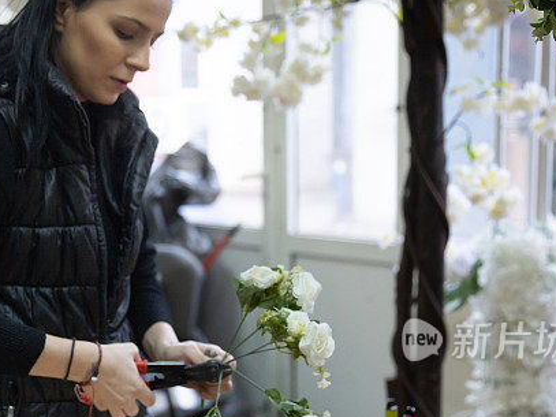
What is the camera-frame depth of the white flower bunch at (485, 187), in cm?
331.1
